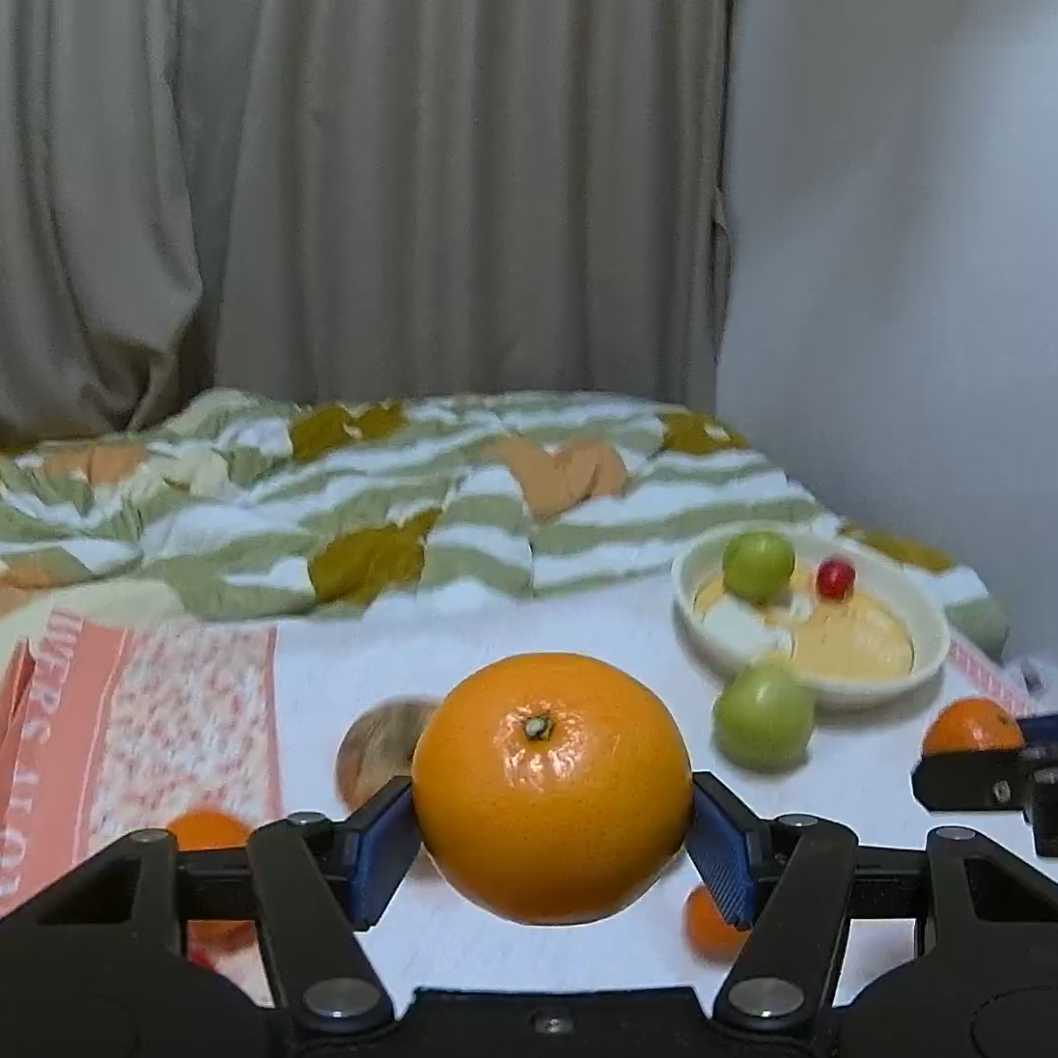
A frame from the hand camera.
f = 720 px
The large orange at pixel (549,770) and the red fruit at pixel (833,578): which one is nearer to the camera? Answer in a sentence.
The large orange is nearer the lens.

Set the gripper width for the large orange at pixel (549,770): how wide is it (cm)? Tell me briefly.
Somewhere near 5 cm.

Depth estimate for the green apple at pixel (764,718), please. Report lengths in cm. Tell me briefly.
Looks like 36 cm.

